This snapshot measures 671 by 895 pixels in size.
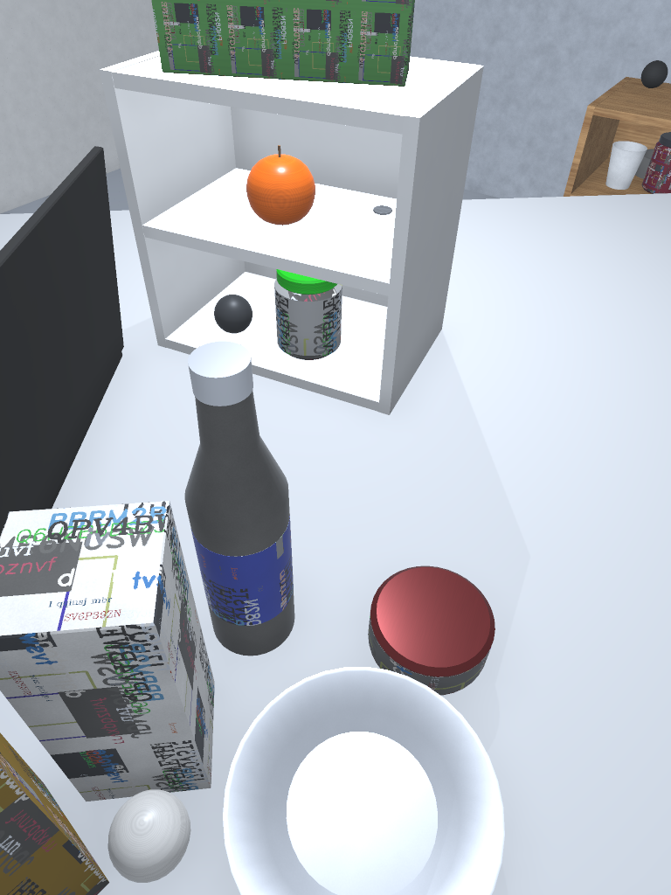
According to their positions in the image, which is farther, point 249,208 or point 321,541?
point 249,208

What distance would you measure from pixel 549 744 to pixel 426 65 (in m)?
0.554

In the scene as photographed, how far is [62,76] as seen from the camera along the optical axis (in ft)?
10.442

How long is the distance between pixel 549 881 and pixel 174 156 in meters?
0.660

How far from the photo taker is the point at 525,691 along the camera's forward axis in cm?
41.9

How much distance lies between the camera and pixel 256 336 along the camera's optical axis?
0.704 metres

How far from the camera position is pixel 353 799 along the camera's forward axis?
1.198ft

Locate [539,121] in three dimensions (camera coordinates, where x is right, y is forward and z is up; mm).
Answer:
(1031, 3130, 1649)

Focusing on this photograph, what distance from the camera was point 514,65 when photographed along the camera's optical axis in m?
3.052

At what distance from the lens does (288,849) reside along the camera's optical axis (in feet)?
1.131

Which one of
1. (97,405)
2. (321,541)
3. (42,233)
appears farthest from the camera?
(97,405)

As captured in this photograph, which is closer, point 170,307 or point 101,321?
point 101,321

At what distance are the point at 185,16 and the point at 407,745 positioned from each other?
1.834ft

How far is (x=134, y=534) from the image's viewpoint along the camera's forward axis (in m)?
0.276

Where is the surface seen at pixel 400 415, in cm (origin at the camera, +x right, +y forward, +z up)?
(6.6, 62.6, 3.2)

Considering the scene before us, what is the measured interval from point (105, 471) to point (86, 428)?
0.060 meters

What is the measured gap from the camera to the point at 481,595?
434mm

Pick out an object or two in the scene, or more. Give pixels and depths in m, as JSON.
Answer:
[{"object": "jar", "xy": [307, 315], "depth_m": 0.627}, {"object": "box", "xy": [107, 648], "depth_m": 0.252}]
